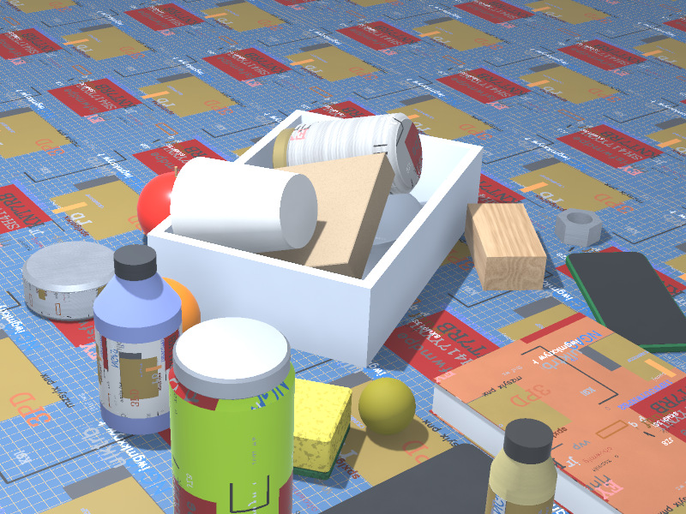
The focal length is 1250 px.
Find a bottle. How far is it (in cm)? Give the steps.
Pixel: (523, 470)
Edge pixels: (491, 464), (557, 472)
Span in the image = √((557 - 491)² + (472 - 464)²) = 66 px
Actual span ≈ 4.1 cm
Distance = focal length × actual span / span in the image = 1250 × 4.1 / 66 = 77.7 cm
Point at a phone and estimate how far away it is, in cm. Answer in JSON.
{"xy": [629, 299], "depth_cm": 110.3}
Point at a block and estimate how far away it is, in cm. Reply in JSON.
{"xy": [504, 247], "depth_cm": 112.2}
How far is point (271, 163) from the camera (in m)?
1.223
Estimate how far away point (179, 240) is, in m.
1.029
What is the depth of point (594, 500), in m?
0.841
